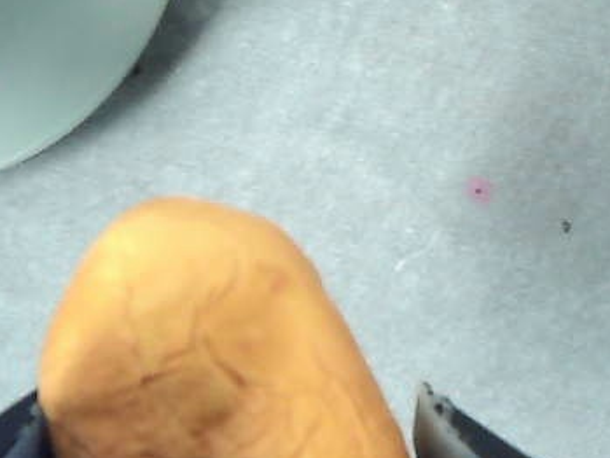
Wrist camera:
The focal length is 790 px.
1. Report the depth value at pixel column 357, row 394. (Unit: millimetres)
106 millimetres
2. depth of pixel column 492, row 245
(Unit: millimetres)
332 millimetres
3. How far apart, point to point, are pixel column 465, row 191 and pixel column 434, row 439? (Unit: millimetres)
227 millimetres
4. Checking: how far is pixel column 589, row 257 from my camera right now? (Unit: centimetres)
32.8 centimetres
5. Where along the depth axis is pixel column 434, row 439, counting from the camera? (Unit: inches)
4.7 inches
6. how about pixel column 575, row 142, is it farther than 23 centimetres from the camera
yes
